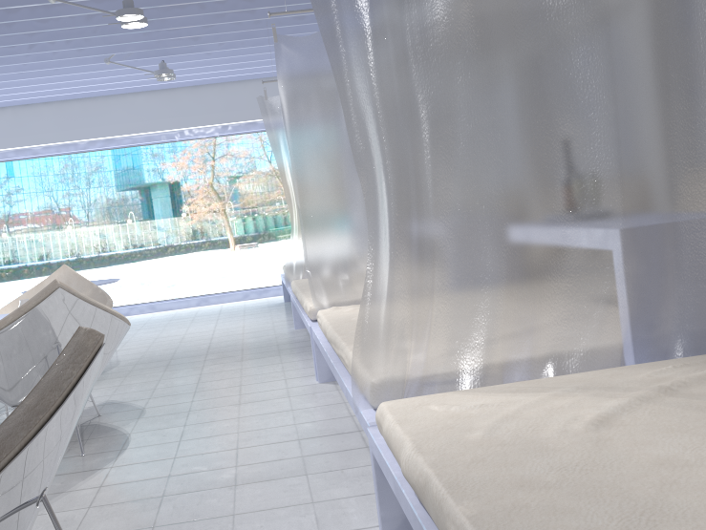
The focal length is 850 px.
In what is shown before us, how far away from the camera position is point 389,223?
7.57 feet

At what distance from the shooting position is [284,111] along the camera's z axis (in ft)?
14.6

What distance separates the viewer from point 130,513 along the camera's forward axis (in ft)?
9.11

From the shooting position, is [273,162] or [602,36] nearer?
[602,36]

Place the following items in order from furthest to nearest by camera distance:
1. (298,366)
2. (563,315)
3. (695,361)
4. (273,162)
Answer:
(273,162) > (298,366) > (563,315) > (695,361)

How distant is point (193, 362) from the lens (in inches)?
224

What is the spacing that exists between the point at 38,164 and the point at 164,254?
1.99 m

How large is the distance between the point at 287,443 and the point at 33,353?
3.90 ft

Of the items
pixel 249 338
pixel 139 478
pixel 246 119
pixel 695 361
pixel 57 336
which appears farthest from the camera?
pixel 246 119

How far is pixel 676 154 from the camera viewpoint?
2471 mm

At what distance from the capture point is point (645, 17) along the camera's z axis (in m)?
2.43

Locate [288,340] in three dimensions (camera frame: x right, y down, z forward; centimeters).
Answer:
(-47, 55, 617)

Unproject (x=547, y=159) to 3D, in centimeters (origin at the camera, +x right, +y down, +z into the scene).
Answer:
(55, -30, 240)

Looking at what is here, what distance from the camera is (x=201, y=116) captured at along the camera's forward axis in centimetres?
931

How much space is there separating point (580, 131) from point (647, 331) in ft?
1.98

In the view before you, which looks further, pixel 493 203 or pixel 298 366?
pixel 298 366

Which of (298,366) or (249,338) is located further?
(249,338)

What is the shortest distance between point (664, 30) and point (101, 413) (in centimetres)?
329

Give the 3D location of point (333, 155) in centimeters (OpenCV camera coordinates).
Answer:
(-10, -59, 452)

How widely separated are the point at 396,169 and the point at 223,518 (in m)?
1.22

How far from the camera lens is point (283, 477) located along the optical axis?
2.96 m

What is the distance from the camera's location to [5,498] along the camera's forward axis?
1.31m

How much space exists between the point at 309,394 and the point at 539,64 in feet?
7.75
